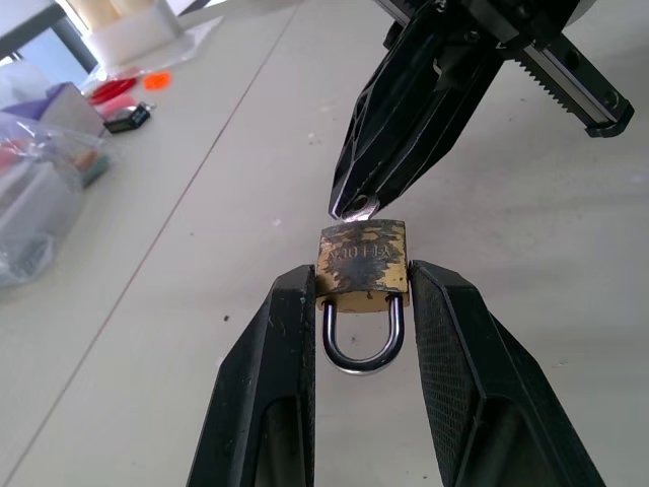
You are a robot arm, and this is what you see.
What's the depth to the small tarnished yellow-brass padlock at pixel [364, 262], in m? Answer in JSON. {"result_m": 0.098}
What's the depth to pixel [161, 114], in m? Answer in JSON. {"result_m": 0.450}
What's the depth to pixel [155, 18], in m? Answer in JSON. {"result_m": 0.632}
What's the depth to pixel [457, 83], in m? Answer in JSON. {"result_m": 0.123}
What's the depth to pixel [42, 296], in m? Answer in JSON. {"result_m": 0.289}
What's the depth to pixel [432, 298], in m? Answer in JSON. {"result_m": 0.082}
